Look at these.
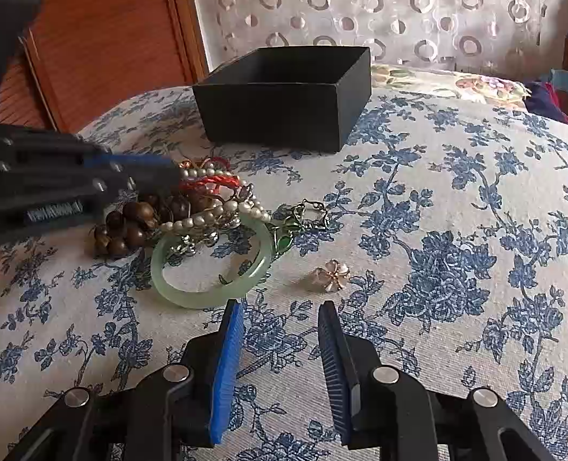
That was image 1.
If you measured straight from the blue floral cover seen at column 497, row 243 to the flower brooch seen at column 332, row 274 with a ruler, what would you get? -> About 3.9 inches.
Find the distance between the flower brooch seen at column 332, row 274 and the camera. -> About 6.3 inches.
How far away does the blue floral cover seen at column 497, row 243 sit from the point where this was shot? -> About 6.4 inches.
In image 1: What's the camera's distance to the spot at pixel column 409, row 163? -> About 9.0 inches.
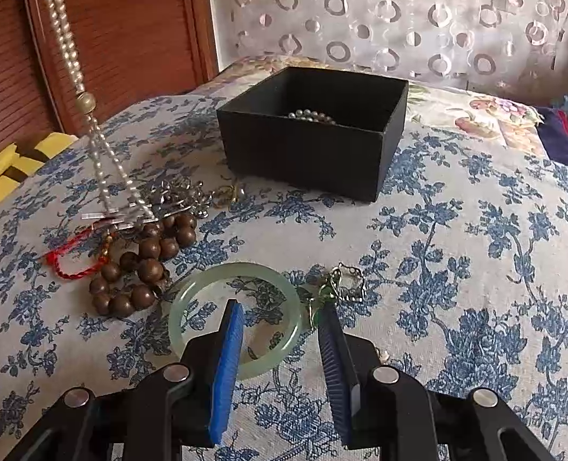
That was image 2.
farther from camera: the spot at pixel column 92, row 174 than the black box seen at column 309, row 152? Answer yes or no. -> Yes.
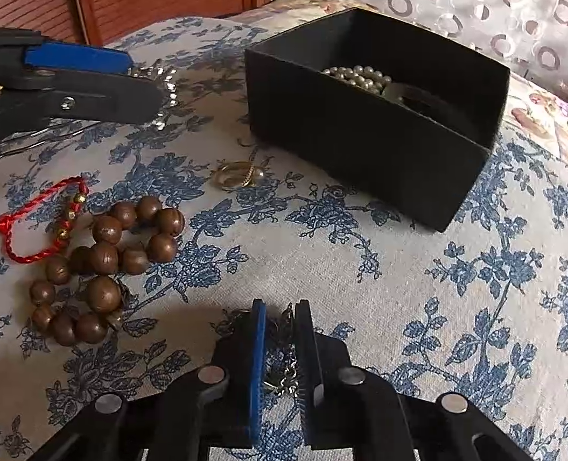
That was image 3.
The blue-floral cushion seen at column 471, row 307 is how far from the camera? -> About 5.2 inches.
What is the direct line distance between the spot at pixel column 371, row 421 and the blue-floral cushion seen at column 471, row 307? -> About 3.8 inches.
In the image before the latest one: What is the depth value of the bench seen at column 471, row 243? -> About 7.7 inches.
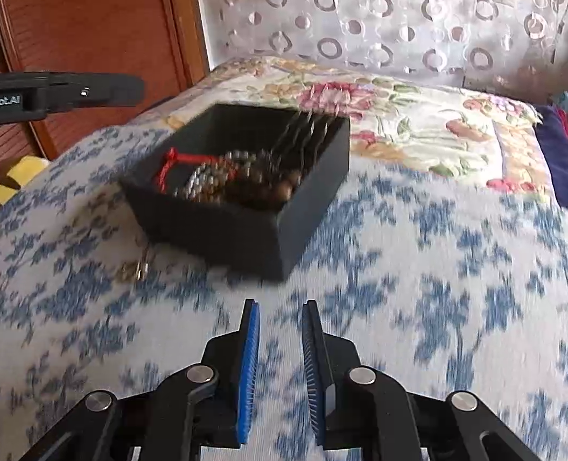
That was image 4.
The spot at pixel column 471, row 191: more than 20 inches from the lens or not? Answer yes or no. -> No.
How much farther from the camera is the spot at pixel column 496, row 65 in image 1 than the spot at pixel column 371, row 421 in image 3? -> 58.5 inches.
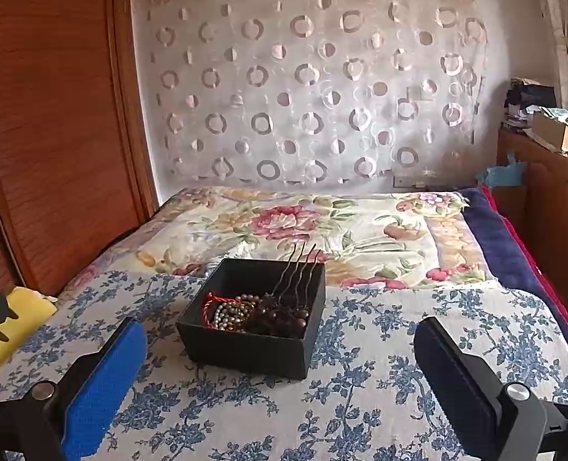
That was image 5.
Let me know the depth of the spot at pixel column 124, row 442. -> About 9.0 inches.
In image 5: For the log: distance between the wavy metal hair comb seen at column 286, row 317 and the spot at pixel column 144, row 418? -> About 7.1 inches.
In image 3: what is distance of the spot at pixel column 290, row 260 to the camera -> About 5.7 inches.
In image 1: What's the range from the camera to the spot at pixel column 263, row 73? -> About 13.4 inches.
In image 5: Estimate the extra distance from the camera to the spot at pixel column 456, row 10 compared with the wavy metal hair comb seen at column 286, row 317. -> About 46.5 inches.
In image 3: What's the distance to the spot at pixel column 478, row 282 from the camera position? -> About 5.5 inches.
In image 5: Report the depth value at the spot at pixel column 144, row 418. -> About 10.0 inches.
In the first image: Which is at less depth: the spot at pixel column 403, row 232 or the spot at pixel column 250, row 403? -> The spot at pixel column 250, row 403.
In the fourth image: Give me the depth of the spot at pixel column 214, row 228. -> About 7.5 inches.
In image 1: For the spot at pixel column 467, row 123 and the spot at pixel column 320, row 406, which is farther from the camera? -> The spot at pixel column 467, row 123.
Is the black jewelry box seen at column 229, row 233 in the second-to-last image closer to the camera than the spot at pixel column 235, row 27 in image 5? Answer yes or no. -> Yes.
